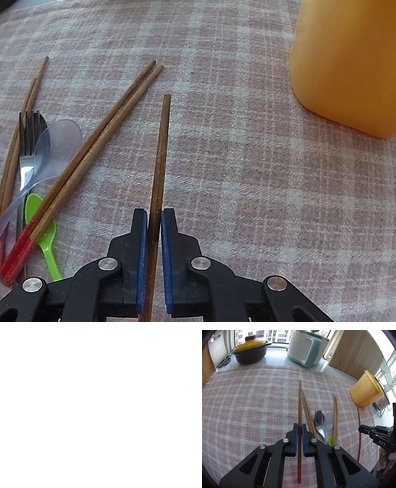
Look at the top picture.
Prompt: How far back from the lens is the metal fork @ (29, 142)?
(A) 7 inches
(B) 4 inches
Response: (A) 7 inches

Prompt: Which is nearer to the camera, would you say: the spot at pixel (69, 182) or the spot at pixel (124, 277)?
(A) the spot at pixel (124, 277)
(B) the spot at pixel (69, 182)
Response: (A) the spot at pixel (124, 277)

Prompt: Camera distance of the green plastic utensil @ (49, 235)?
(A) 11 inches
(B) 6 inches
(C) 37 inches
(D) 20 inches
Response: (B) 6 inches

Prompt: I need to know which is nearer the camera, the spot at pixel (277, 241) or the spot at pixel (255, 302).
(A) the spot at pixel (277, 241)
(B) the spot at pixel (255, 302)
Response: (B) the spot at pixel (255, 302)

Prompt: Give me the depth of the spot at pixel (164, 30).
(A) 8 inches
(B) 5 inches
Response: (A) 8 inches

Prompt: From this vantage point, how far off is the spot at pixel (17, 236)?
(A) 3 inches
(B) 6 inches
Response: (B) 6 inches

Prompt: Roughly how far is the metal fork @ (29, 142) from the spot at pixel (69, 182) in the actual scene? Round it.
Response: 2 inches.

